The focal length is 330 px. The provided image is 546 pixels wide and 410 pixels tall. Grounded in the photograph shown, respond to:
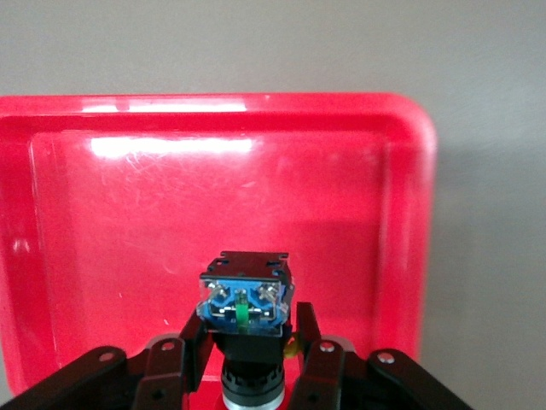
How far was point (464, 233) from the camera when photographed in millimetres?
263

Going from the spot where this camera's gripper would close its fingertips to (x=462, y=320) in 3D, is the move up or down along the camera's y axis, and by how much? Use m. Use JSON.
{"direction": "down", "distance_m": 0.032}

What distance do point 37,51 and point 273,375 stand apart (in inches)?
11.33

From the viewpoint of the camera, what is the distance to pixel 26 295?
0.893 ft

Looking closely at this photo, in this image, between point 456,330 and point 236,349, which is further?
point 456,330

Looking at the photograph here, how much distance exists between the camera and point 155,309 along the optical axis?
0.937 ft

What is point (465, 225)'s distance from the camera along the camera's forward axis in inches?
10.30

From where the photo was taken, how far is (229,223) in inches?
10.59

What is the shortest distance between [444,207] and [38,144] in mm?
329

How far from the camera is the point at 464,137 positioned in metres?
0.250

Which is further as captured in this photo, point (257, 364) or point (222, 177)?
point (222, 177)

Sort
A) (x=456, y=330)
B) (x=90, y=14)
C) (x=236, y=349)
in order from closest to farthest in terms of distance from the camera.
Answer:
1. (x=236, y=349)
2. (x=90, y=14)
3. (x=456, y=330)

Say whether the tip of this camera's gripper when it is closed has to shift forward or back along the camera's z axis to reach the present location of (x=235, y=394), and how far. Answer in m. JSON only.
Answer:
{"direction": "back", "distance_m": 0.026}

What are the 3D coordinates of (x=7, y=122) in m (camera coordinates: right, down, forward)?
(-0.197, -0.063, 0.241)

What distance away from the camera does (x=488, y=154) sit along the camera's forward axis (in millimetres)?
251

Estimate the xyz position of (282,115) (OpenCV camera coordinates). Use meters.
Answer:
(0.005, -0.064, 0.229)

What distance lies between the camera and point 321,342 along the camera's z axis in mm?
121

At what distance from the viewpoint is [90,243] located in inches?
10.94

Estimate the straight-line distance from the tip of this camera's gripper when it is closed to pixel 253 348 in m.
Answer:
0.031

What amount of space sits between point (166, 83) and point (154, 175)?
72 millimetres

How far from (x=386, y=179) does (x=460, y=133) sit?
0.065 meters

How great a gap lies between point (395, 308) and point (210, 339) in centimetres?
16.1

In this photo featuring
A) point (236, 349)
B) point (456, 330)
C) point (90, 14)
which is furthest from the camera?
point (456, 330)

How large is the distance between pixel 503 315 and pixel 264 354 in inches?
9.51

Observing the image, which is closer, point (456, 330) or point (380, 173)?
point (380, 173)

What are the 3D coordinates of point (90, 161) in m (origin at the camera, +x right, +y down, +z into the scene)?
(-0.150, -0.038, 0.266)

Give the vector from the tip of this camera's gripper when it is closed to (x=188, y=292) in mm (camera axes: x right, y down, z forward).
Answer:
(-64, 9, 117)
